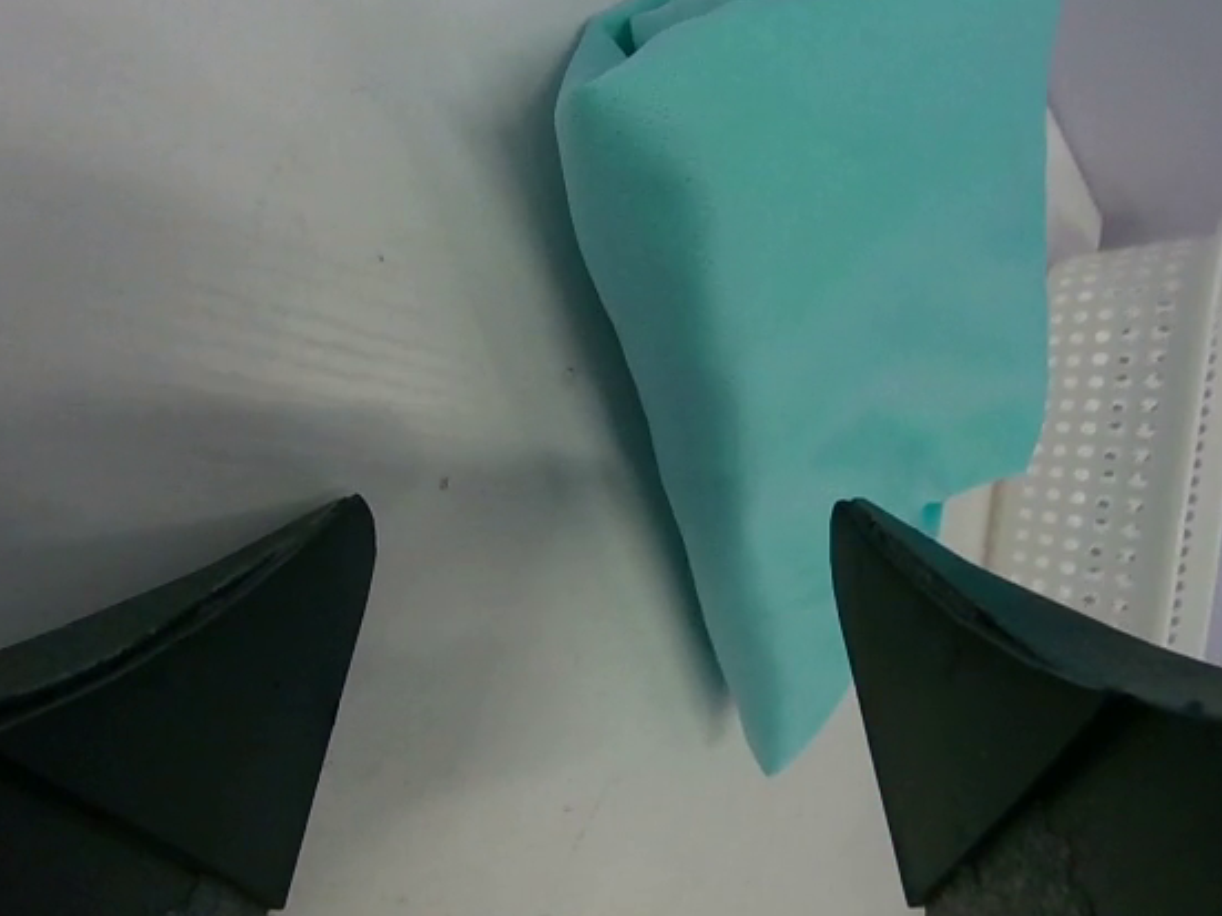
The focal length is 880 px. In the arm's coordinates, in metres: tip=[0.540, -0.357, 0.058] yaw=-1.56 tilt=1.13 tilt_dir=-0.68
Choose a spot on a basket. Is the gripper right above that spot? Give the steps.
Basket: at (1110, 526)
Spot straight below the gripper: (466, 490)
Gap right in the picture ≈ 0.334 m
Gap up in the picture ≈ -0.061 m
Picture right, in the arm's axes = (cos(yaw), sin(yaw)) = (cos(-1.56), sin(-1.56)) = (0.011, -1.000)
Picture up, in the arm's axes = (-sin(yaw), cos(yaw)) = (1.000, 0.011)
Move = gap right * picture right + gap up * picture up = 0.334 * (0.011, -1.000) + (-0.061) * (1.000, 0.011) = (-0.057, -0.335) m
Goal = tip + move = (0.540, -0.357) + (-0.057, -0.335) = (0.483, -0.692) m
Length of the move = sqrt((-0.057)^2 + (-0.335)^2) = 0.340 m
Lined up (within 0.02 m)? 0.340 >= 0.02, so no
